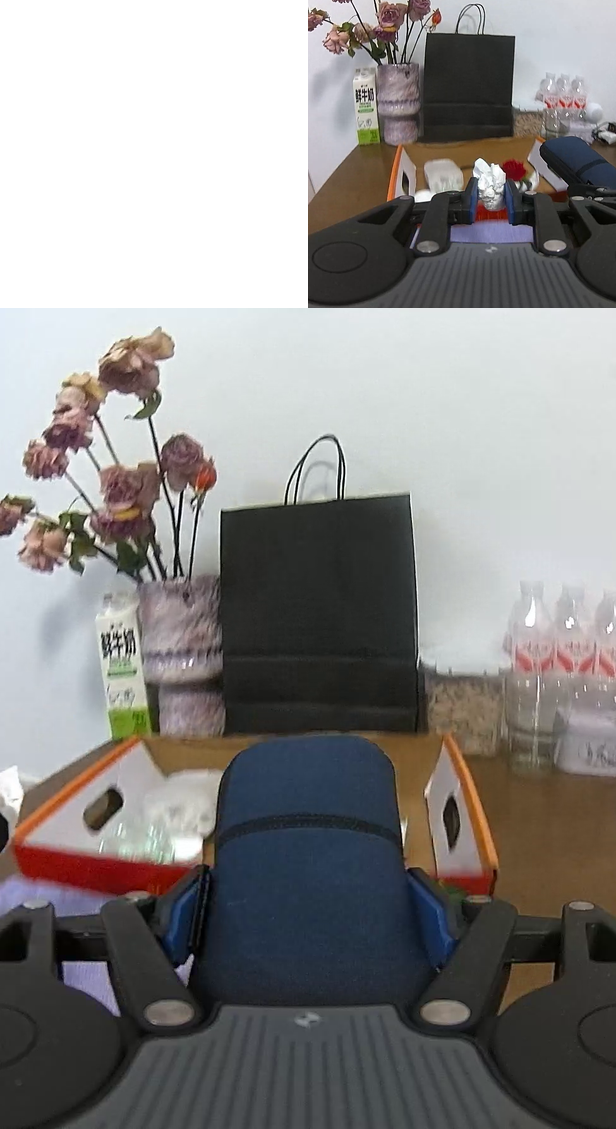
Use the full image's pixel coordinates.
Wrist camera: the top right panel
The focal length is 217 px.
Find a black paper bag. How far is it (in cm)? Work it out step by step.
Location: (468, 86)
Opposite edges: (422, 85), (512, 87)
Apparent size = √((512 − 422)² + (87 − 85)²) = 90 px
Physical size ≈ 25.5 cm
Distance from the camera = focal length × physical size ÷ apparent size = 217 × 25.5 ÷ 90 = 61.5 cm
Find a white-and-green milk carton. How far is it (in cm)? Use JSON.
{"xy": [365, 107], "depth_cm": 57.3}
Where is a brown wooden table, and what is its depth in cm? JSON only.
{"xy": [346, 182], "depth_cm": 39.5}
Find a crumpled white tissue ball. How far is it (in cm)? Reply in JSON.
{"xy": [491, 185], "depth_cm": 13.9}
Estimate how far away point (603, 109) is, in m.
0.829
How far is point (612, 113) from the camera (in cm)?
84.5
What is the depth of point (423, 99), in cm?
64.7
